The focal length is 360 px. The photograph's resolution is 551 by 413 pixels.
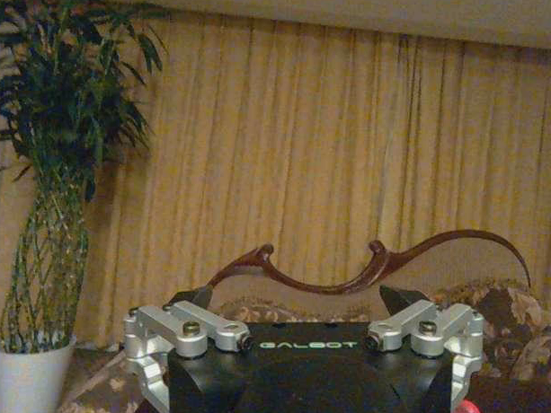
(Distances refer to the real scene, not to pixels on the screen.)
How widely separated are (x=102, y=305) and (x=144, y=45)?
161.1 cm

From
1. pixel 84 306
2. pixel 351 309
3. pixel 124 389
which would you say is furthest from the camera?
pixel 84 306

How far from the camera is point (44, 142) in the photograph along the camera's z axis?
5.198ft

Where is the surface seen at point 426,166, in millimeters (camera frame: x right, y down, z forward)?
(997, -264, 2324)

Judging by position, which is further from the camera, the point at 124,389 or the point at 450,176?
the point at 450,176

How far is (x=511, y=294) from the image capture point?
1.507 meters

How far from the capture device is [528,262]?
232.4cm

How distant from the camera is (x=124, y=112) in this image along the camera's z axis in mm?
1682

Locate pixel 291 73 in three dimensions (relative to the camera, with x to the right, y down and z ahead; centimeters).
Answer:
(10.7, -88.1, 234.3)

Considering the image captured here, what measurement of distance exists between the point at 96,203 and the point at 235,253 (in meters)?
0.948

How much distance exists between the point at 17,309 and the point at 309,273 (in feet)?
5.210

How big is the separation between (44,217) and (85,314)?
909mm

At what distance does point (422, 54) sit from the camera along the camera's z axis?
2362mm

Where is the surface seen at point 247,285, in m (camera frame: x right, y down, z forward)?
(-0.136, 0.385, 1.731)

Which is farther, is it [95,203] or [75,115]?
[95,203]

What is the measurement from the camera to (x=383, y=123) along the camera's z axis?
91.66 inches

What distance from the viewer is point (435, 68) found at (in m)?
2.361

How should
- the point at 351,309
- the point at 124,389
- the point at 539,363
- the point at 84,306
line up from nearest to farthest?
the point at 124,389 → the point at 539,363 → the point at 351,309 → the point at 84,306

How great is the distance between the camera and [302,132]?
7.642 ft

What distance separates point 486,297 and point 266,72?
1.812 meters

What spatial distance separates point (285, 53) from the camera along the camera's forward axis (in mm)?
2348

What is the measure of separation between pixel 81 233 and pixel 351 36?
6.658 feet
